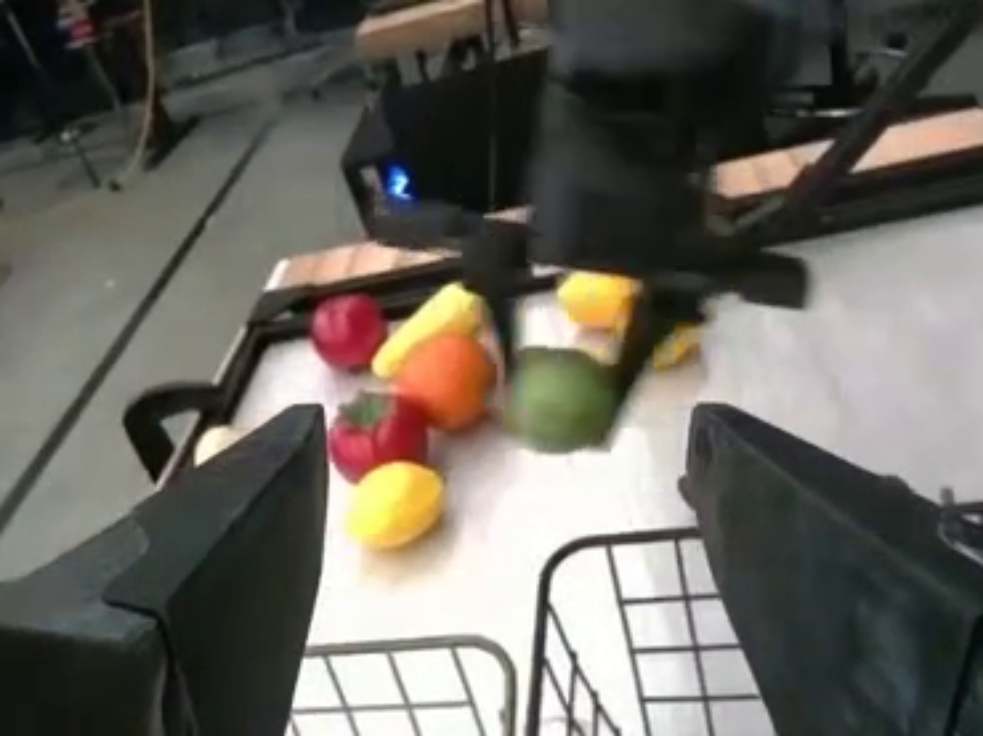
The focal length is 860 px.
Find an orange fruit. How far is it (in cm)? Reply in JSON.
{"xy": [447, 378], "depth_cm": 63.5}
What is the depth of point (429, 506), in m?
0.56
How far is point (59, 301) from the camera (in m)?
3.51
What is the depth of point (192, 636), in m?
0.06
